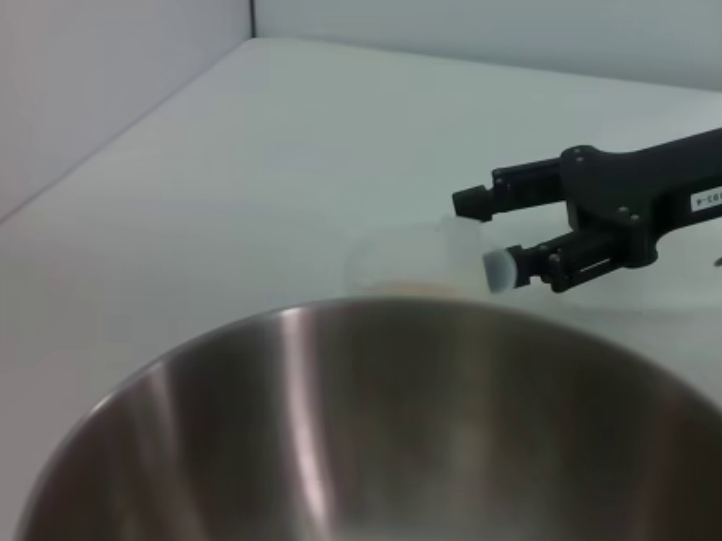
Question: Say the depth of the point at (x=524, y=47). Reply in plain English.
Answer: Somewhere near 33.1 in.

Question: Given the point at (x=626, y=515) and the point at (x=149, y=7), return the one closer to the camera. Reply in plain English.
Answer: Pretty sure it's the point at (x=626, y=515).

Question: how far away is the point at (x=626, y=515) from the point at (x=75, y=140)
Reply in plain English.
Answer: 17.4 in

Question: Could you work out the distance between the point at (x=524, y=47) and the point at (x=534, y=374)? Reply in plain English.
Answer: Roughly 19.8 in in a straight line.

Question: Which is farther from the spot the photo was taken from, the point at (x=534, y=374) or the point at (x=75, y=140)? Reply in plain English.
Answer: The point at (x=75, y=140) is further.

